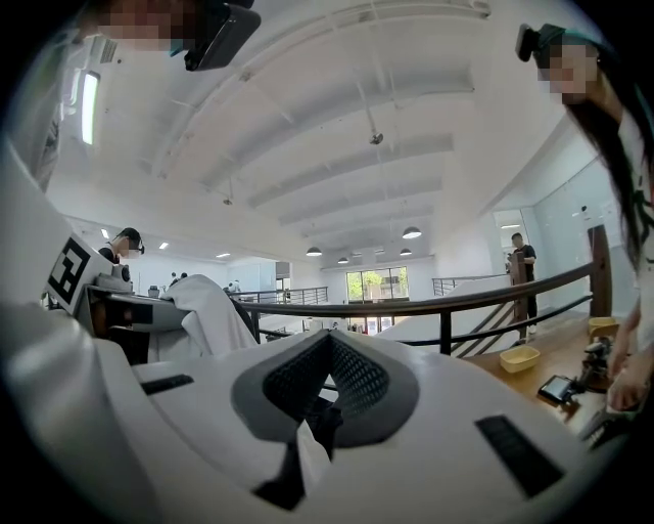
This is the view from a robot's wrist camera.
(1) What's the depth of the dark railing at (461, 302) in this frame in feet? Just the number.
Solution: 2.3
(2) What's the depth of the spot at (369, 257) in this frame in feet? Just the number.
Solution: 21.3
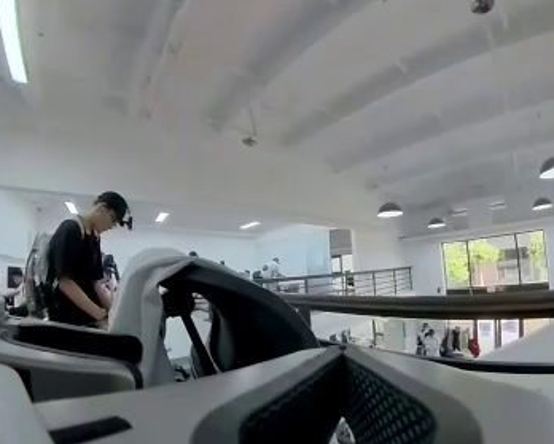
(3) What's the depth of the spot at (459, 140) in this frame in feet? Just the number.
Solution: 11.3
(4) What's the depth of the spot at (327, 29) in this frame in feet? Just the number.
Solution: 7.3
